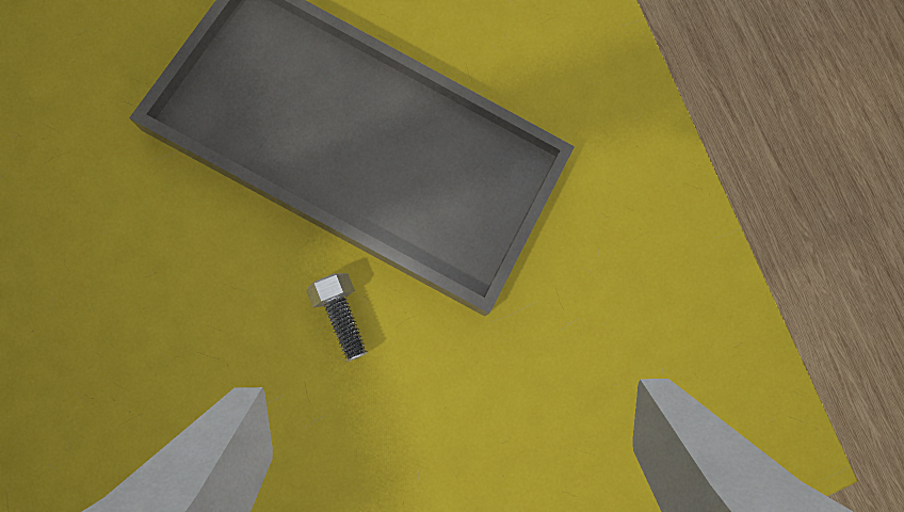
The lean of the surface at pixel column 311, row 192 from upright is 90°.
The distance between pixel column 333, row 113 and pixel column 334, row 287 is 0.13 meters.
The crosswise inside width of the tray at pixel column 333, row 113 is 0.12 meters.
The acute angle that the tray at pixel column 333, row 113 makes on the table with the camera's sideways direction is 28°.
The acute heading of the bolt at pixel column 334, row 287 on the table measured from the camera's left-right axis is 66°.
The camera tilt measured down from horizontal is 77°.
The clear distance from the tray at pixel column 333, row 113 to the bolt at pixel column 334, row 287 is 0.02 meters.
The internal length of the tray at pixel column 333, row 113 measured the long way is 0.25 meters.
